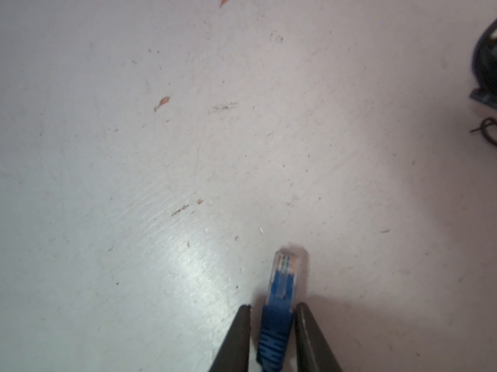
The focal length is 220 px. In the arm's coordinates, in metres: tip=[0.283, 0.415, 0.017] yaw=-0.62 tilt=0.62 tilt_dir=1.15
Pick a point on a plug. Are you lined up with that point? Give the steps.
Plug: pixel (285, 278)
Spot straight below the gripper: (266, 316)
Gap right in the image ≈ 0.008 m
Gap up in the image ≈ 0.016 m
Image right, in the arm's axes = (cos(yaw), sin(yaw)) = (cos(-0.62), sin(-0.62)) = (0.814, -0.581)
Image up, in the arm's axes = (-sin(yaw), cos(yaw)) = (0.581, 0.814)
Move = gap right × image right + gap up × image up = 0.008 × (0.814, -0.581) + 0.016 × (0.581, 0.814) = (0.016, 0.008) m
Goal = tip + move = (0.283, 0.415) + (0.016, 0.008) = (0.299, 0.423) m
Distance to move = √(0.016² + 0.008²) = 0.018 m
Lined up (within 0.02 m)? 0.018 < 0.02, so yes
